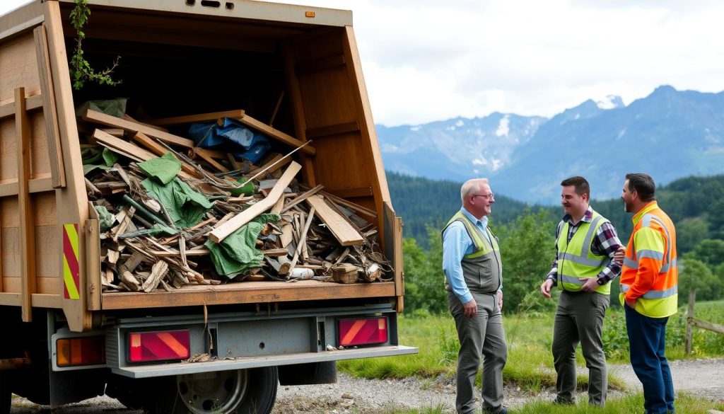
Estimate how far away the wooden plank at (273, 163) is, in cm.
671.9
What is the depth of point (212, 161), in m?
6.64
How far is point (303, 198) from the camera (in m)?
6.38
